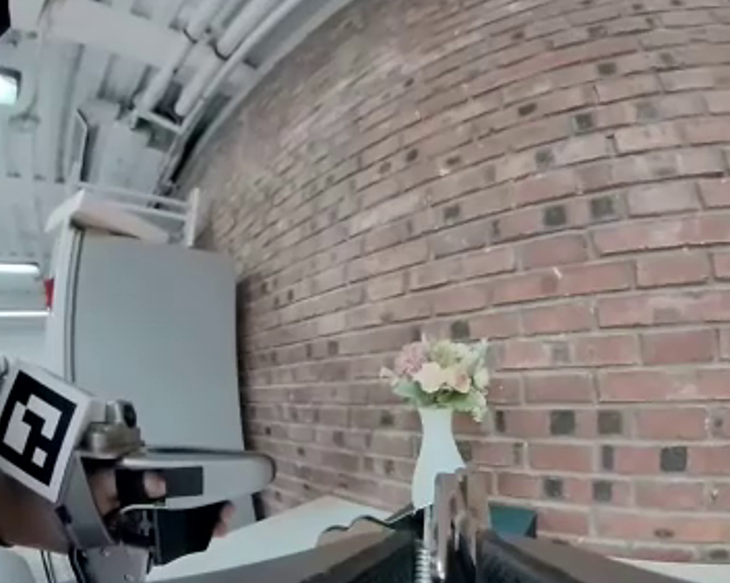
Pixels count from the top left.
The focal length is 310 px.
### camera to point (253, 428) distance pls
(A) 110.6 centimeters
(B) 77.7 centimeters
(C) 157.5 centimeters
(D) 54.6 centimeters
A

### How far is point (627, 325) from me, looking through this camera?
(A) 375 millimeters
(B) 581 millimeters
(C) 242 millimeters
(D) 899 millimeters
A

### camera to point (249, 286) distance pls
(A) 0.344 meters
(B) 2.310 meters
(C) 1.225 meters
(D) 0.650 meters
C

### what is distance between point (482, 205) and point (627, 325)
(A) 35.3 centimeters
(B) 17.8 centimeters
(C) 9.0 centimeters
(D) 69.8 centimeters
A

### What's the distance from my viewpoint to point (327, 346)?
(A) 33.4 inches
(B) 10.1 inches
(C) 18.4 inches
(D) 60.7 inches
A

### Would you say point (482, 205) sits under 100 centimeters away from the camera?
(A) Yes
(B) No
A

